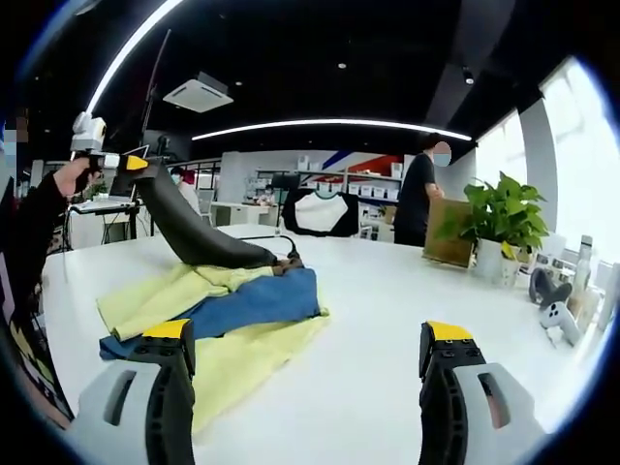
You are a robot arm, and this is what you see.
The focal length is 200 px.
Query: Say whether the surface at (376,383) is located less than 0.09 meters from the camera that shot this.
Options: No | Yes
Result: No
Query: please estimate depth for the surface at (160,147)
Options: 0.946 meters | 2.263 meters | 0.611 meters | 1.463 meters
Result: 1.463 meters
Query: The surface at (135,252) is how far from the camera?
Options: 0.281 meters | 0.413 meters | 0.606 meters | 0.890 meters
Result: 0.413 meters
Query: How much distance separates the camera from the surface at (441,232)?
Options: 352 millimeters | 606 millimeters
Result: 606 millimeters
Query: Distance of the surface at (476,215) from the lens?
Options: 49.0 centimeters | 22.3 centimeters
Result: 49.0 centimeters
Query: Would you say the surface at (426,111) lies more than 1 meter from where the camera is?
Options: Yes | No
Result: Yes
